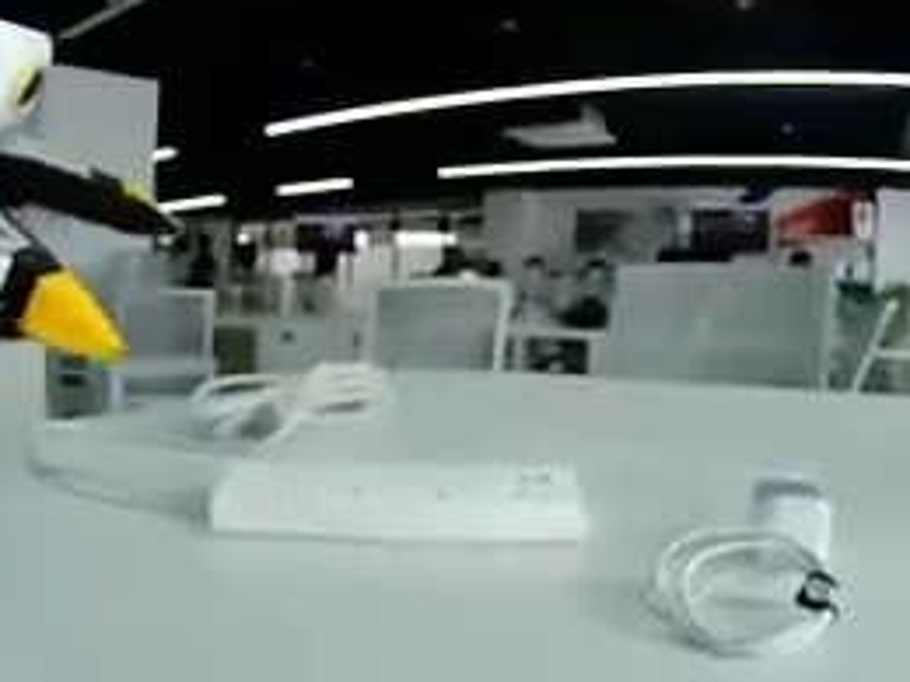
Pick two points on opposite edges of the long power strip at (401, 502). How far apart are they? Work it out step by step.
True size: about 20.3 cm
Endpoints: (211, 498), (582, 507)
Size in pixels = sqrt((582 - 211)^2 + (507 - 498)^2) = 371 px
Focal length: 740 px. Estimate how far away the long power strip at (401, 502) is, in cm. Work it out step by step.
Depth = focal length * true size / size in pixels = 740 * 20.3 / 371 = 40.5 cm
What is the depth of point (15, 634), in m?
0.247
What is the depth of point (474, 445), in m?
0.638
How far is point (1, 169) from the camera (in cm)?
31.5
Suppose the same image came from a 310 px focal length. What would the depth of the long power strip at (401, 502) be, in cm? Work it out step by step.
Depth = focal length * true size / size in pixels = 310 * 20.3 / 371 = 17.0 cm
